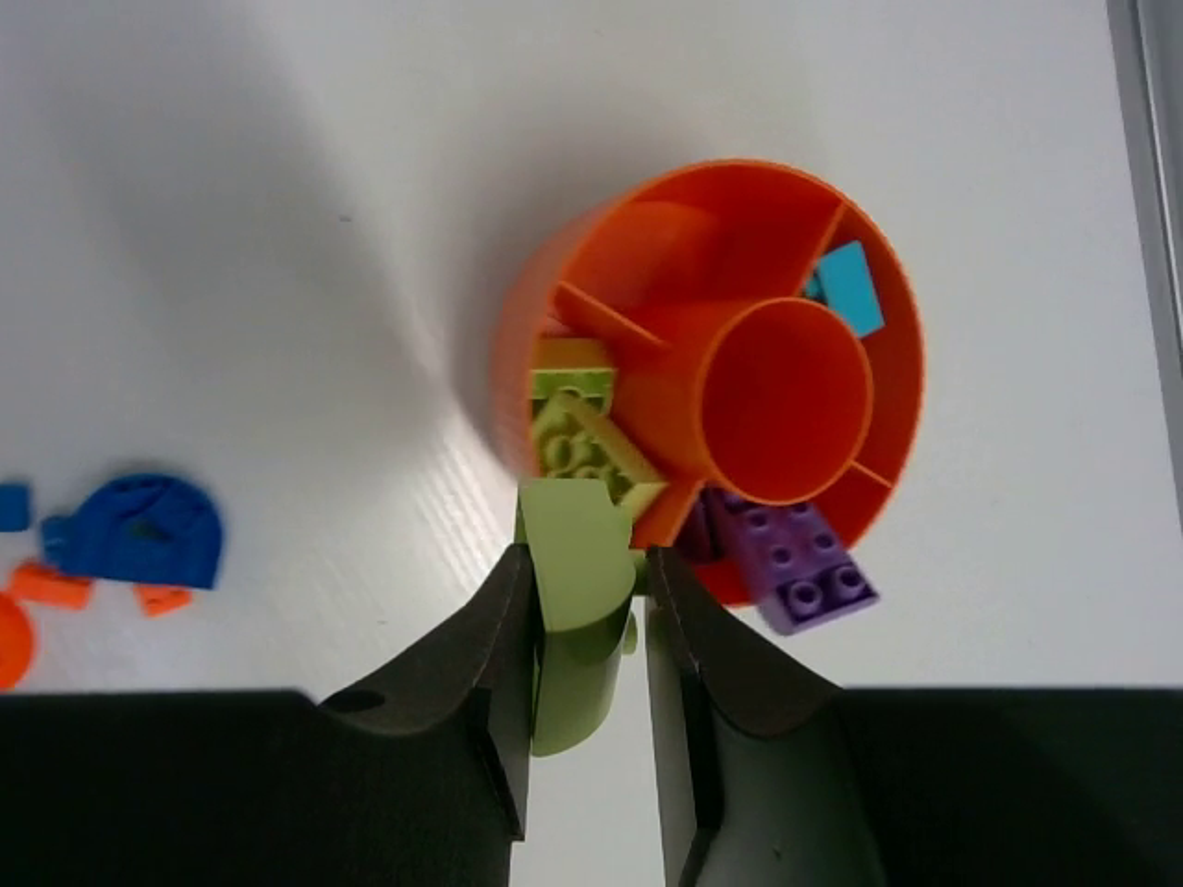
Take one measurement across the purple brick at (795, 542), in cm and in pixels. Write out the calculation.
Real size ≈ 3.4 cm
Edge pixels: (744, 575), (827, 523)
Apparent size = √((827 − 744)² + (575 − 523)²) = 98 px
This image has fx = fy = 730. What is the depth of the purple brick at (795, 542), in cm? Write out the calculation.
Distance = focal length × real size ÷ apparent size = 730 × 3.4 ÷ 98 = 25.3 cm
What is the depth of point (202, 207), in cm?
25.8
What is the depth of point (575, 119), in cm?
29.8
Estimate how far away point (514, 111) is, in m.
0.289
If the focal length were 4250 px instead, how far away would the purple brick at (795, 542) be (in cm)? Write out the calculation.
Distance = focal length × real size ÷ apparent size = 4250 × 3.4 ÷ 98 = 147.4 cm
